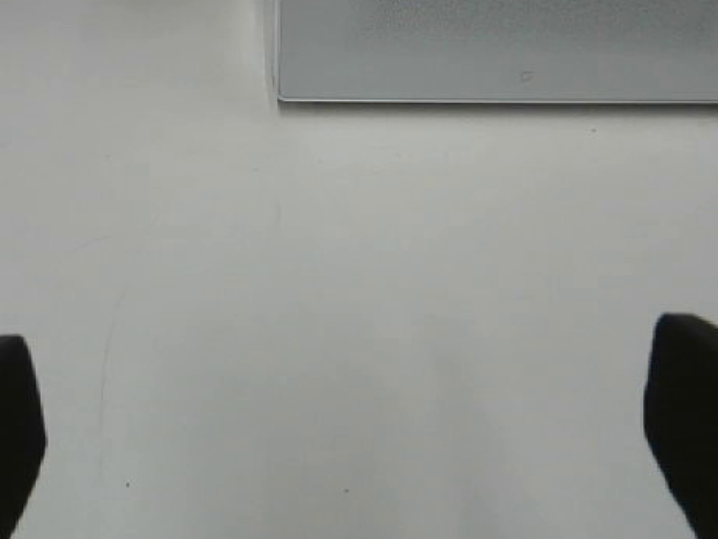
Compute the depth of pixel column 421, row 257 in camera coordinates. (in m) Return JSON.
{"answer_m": 0.481}
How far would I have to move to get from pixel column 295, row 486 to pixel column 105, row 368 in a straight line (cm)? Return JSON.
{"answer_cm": 12.0}
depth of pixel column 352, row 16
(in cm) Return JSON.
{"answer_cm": 48.1}
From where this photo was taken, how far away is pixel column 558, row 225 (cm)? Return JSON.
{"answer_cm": 50.9}
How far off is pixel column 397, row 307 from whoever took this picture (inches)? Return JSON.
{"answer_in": 18.0}
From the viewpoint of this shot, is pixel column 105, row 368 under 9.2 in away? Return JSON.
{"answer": false}
